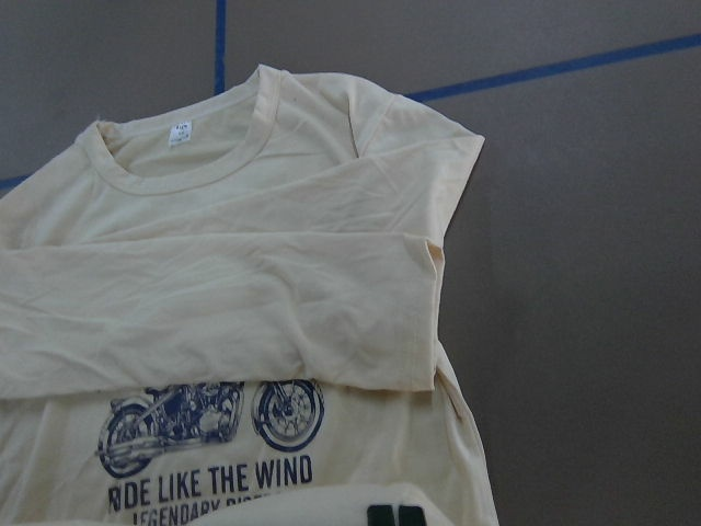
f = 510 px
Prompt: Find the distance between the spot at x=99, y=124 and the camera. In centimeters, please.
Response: That's 46.4 cm.

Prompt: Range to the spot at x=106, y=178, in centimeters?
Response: 44.5 cm.

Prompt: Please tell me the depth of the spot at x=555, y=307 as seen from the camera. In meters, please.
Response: Its depth is about 0.325 m.

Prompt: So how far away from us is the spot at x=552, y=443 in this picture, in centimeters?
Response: About 30.0 cm.

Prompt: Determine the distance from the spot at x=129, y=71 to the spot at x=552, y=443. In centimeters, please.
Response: Close to 48.5 cm.

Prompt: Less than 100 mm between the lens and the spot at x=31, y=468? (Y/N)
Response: N

